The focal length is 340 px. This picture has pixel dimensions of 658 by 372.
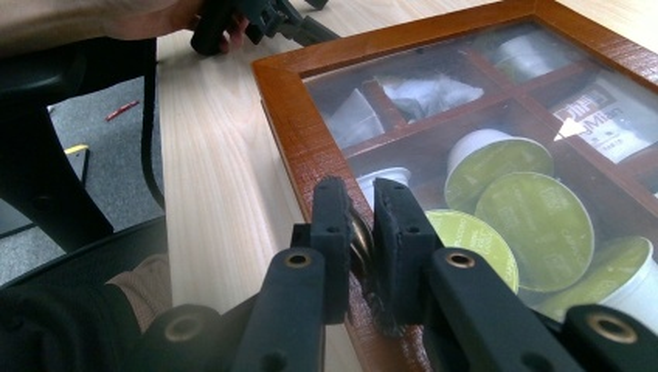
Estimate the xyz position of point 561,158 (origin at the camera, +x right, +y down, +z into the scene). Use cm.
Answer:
(11.0, -1.3, 15.9)

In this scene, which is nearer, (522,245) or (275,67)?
(522,245)

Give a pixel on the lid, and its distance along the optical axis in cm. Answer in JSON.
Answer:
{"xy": [290, 117], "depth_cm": 18.0}

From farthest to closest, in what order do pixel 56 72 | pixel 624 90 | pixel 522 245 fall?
pixel 56 72
pixel 624 90
pixel 522 245

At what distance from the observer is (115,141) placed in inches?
53.85

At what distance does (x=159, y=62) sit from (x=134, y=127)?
1.226 meters

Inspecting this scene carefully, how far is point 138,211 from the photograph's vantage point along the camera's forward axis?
1.134 m

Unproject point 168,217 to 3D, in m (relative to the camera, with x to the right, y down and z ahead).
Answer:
(-0.111, 0.022, 0.234)

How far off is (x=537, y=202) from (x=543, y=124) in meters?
0.052

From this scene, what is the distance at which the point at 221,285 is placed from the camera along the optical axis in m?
0.199

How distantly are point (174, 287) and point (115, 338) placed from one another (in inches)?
4.12

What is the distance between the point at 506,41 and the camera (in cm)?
21.2

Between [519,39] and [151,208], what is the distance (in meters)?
1.182

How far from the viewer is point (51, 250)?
1.097 meters

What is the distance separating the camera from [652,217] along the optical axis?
13.2cm

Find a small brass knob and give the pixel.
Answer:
(359, 236)

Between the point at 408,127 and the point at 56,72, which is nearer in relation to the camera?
the point at 408,127

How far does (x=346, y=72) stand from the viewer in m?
0.205

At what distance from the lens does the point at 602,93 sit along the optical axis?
18.0cm
